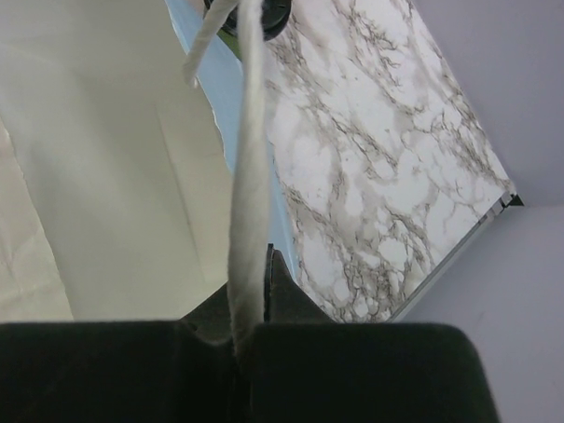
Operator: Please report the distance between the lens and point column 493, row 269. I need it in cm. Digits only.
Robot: 57.6
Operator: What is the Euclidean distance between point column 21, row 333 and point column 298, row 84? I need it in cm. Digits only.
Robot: 50.1
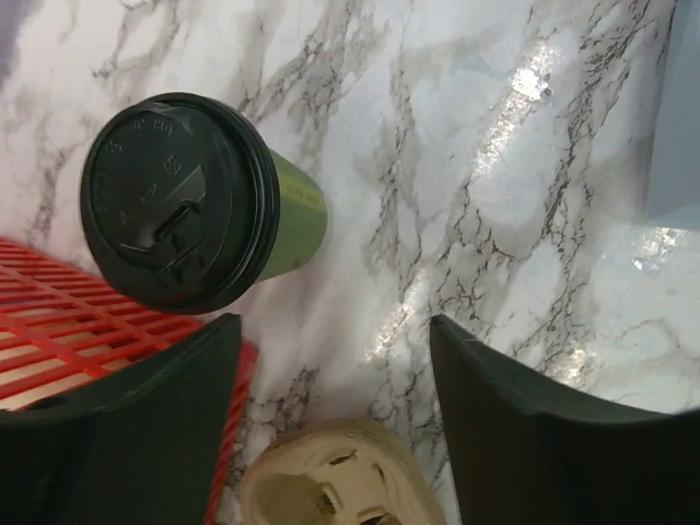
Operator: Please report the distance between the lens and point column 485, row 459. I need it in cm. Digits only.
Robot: 8.5
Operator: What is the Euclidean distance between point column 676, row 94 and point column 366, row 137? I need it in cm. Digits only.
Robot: 16.2
